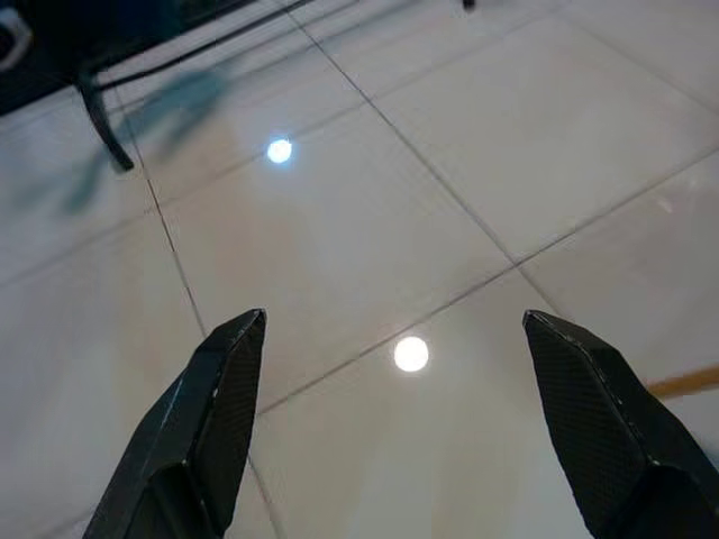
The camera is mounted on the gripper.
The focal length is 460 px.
Find the distance between the surface at (60, 265) and the camera.
1) 975mm 2) 567mm
=> 1)
The surface at (384, 93) is how far from the surface at (155, 224)?
1) 1765mm 2) 892mm 3) 635mm 4) 1255mm
=> 3)
Determine the additional camera distance of the surface at (464, 206) over the surface at (542, 332).
1) 816mm 2) 385mm
=> 1)
Depth of the surface at (155, 224) from the viewer?
1) 1013mm 2) 222mm 3) 2161mm 4) 475mm
=> 1)
Where along the depth axis is the surface at (384, 93), counting from the camera?
1) 682mm 2) 1153mm
=> 2)
Relative to the camera, is the surface at (371, 170) nearer than the surface at (170, 473)?
1) No 2) Yes
=> 1)
